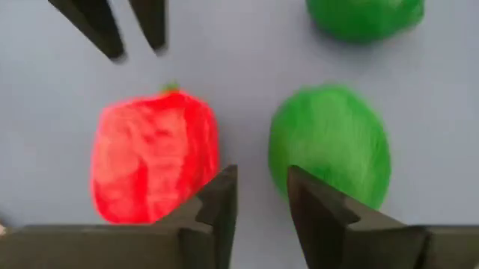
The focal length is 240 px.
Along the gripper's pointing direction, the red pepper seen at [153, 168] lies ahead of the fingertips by 0.9 cm.
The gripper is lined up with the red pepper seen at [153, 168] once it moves 5.3 cm left and 0.0 cm up.
